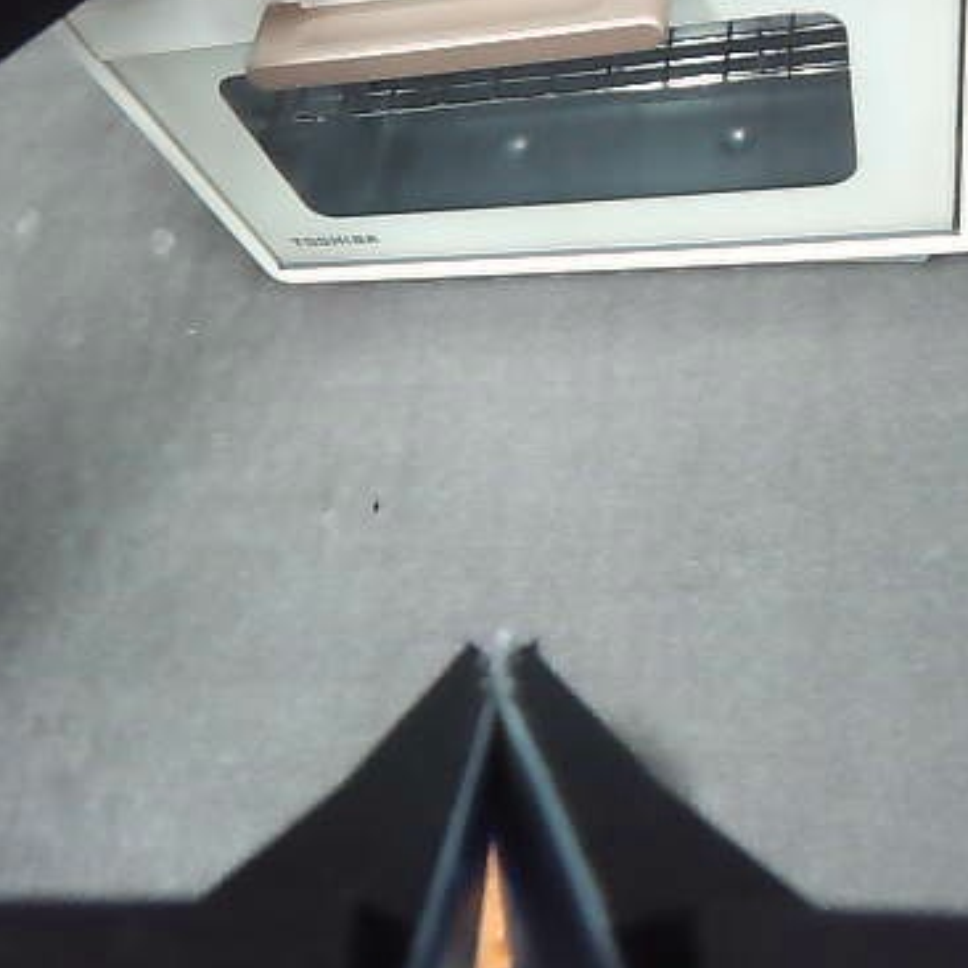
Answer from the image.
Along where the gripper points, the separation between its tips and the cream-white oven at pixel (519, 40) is 0.255 metres.
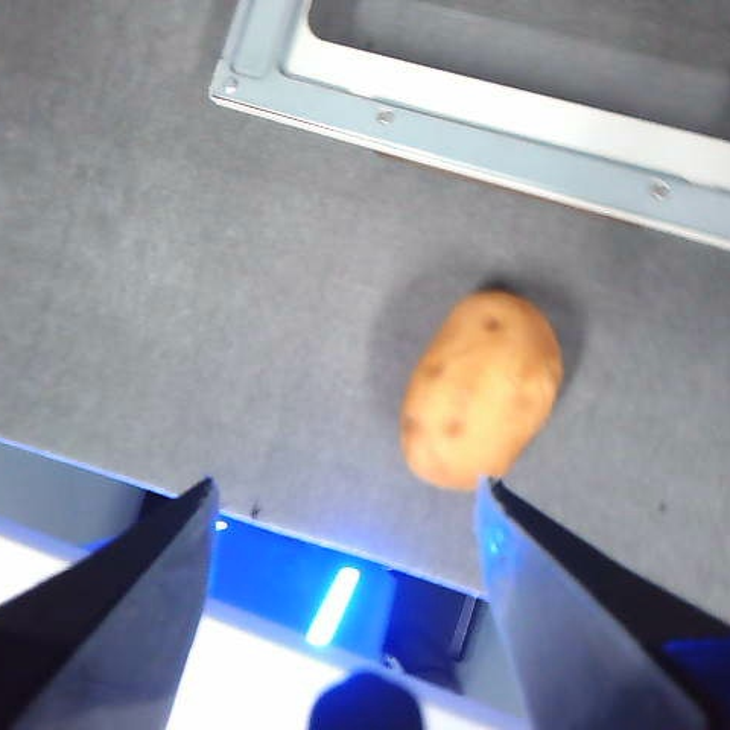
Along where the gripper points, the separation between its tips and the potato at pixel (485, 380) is 0.154 metres.
